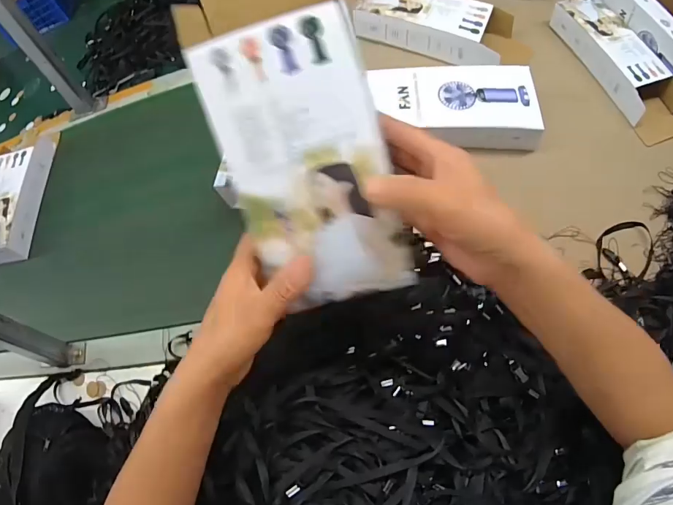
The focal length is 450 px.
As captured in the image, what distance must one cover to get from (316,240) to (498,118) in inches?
12.43

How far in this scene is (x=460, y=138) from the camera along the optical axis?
0.503 metres

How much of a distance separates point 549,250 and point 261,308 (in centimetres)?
18.8

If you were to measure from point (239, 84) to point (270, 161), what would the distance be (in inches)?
2.01

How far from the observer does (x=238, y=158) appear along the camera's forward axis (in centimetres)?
27.0

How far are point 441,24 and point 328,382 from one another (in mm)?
494

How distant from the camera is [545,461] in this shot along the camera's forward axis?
1.030 ft

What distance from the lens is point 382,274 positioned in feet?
0.976

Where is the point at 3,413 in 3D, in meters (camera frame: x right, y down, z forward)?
(-0.475, 0.235, 0.488)

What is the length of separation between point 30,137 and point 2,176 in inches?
5.08

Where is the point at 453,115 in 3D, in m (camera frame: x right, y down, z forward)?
(0.138, -0.158, 0.495)

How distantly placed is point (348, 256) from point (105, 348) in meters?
0.380

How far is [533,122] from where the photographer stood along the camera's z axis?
476mm

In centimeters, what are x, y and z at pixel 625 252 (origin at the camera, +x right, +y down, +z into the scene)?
(34.4, -0.2, 45.3)

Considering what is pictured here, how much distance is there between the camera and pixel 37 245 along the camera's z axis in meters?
0.583

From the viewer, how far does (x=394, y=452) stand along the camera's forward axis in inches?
13.33

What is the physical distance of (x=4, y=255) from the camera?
54.2cm

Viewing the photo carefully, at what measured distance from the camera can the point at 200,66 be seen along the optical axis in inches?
9.67
